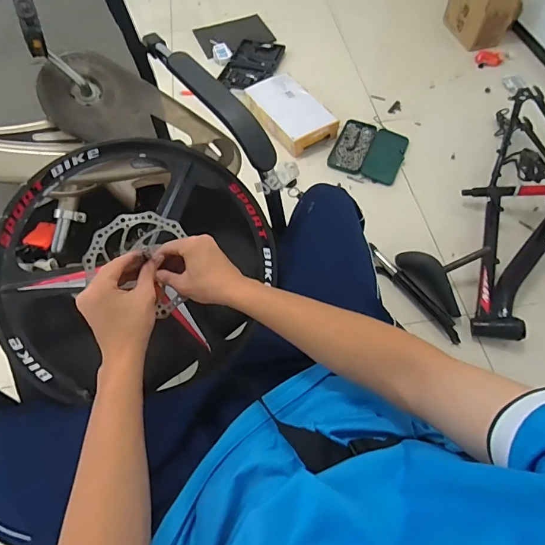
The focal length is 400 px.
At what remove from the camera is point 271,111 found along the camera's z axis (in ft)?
4.64

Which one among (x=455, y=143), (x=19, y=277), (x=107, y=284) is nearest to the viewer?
(x=107, y=284)

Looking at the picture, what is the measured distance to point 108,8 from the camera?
62.1cm

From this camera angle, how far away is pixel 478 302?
1.10 m

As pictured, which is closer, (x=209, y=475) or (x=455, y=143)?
(x=209, y=475)

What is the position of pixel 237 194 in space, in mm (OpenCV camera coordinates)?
(-58, -132, 656)

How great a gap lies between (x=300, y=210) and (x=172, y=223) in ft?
0.80

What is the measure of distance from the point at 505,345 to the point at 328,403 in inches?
32.88

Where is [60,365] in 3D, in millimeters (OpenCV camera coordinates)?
(-298, 128, 575)

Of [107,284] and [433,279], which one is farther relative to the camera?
[433,279]

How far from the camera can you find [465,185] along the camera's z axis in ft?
4.33

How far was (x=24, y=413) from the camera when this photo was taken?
561 millimetres

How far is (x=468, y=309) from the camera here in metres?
1.11

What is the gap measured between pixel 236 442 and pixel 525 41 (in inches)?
75.35

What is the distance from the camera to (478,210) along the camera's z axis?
4.122 feet

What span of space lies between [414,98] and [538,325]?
967 millimetres

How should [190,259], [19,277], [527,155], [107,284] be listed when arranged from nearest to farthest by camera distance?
[107,284]
[190,259]
[19,277]
[527,155]

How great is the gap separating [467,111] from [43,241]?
4.934ft

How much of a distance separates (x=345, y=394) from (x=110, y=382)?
25.3 cm

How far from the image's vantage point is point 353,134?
1429mm

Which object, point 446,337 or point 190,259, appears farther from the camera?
point 446,337

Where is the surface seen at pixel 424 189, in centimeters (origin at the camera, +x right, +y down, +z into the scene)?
(51.6, -28.6, 132.8)

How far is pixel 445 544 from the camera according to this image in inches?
10.28
